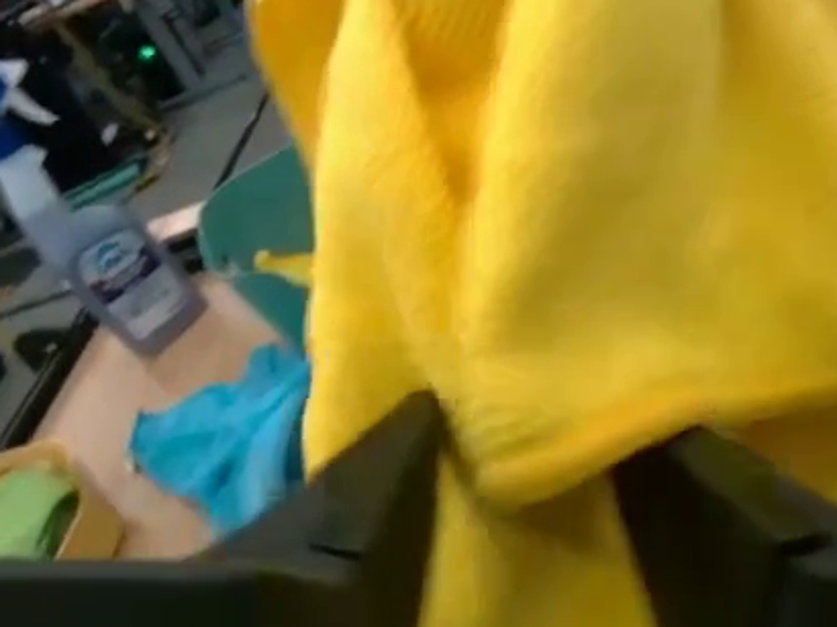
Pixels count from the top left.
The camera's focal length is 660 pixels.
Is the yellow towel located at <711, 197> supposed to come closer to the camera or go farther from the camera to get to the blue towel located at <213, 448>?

farther

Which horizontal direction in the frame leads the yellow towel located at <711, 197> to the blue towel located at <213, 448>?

left

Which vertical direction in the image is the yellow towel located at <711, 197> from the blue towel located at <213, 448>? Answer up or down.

up

